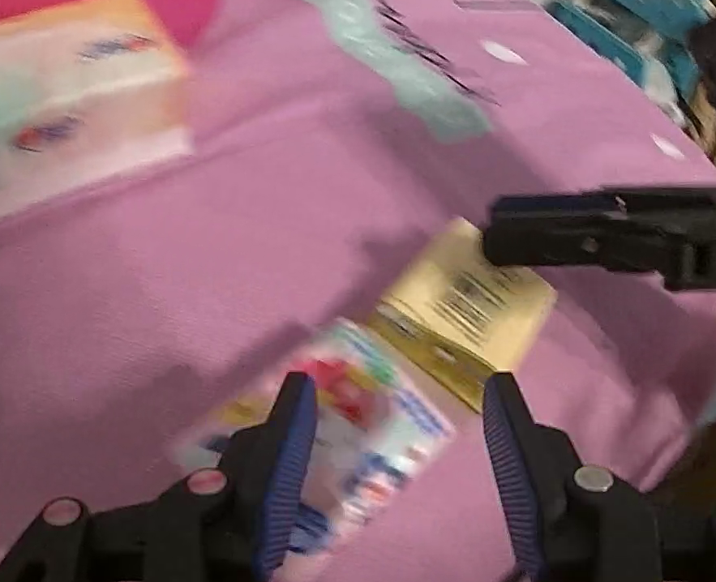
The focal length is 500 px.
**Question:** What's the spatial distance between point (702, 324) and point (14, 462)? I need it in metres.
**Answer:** My estimate is 0.347 metres.

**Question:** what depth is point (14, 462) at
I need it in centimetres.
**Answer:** It's roughly 13.0 centimetres from the lens.

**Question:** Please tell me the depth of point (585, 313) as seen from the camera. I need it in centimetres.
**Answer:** About 23.0 centimetres from the camera.

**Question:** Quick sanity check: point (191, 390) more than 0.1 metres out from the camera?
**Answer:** Yes

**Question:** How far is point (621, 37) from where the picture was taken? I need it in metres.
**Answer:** That's 0.698 metres.

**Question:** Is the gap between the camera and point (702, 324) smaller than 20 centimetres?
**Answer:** No

